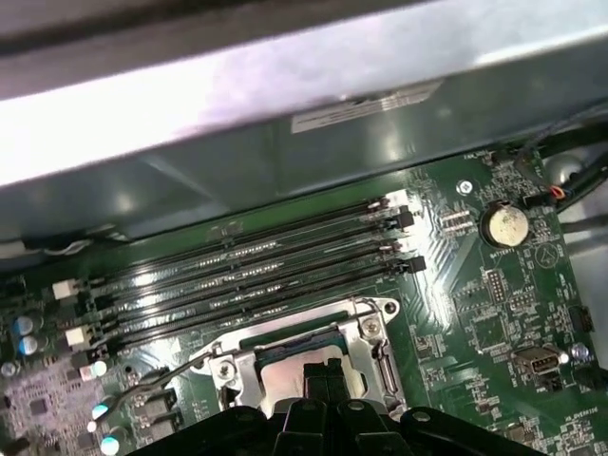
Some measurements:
Q1. Could you estimate how far pixel (316, 396) is from the camera? Roughly is fine.
A1. 124 mm.

Q2. Need depth of pixel (129, 388) from the camera. Roughly is fine.
A2. 172 mm.

Q3. please estimate depth for pixel (533, 440)
Roughly is fine.
A3. 184 mm.

Q4. Pixel (316, 396) to pixel (114, 429), how far? Roughly is fine.
A4. 107 mm.

